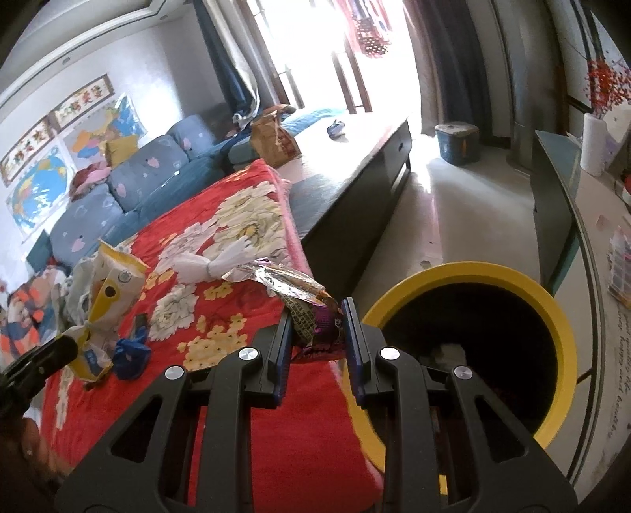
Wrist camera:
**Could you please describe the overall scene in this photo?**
A black two-jawed gripper holds a shiny crumpled wrapper in a living room, with a yellow-rimmed bin to the right. Beneath and beyond it is a red floral cloth with packets and other bits of litter on it. A blue sofa, wall maps and a bright window are in the background.

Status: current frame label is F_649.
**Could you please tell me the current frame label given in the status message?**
The current frame label is F_649.

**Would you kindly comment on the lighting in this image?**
Strong light from the window overexposes the background, while the nearer areas are darker.

**Determine whether the surface at (129, 228) or the dark low table located at (355, 185) is closer to the camera.**
The dark low table located at (355, 185).

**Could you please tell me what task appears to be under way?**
Putting rubbish into a bin.

